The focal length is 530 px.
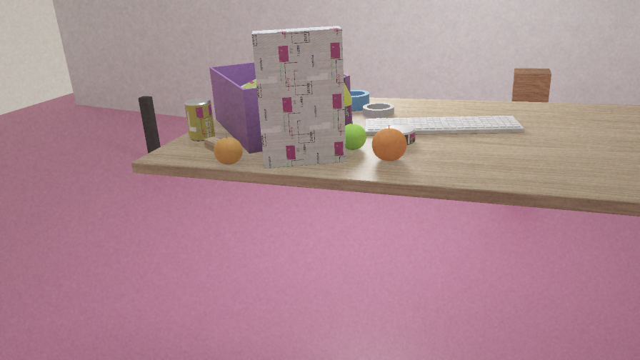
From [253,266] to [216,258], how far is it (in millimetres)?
213

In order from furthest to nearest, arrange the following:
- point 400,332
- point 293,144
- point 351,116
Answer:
point 400,332 > point 351,116 > point 293,144

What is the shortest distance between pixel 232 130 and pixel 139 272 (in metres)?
1.243

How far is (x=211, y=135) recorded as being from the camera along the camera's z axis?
59.76 inches

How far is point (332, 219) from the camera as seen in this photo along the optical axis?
287.3cm

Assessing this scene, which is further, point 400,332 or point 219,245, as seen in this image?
point 219,245

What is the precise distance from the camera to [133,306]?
7.242ft

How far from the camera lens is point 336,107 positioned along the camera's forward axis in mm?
1237

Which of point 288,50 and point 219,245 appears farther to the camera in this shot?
point 219,245

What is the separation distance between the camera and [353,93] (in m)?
1.808

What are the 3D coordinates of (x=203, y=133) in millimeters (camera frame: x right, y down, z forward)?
(-333, -131, 1501)

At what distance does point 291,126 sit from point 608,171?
0.712m

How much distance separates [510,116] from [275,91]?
0.735 m

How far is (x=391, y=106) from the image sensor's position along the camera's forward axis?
5.522ft

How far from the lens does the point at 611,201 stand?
101.9cm

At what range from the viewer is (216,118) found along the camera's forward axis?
171.6 centimetres

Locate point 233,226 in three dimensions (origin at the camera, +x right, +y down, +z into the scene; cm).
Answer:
(-46.8, 25.0, 285.9)
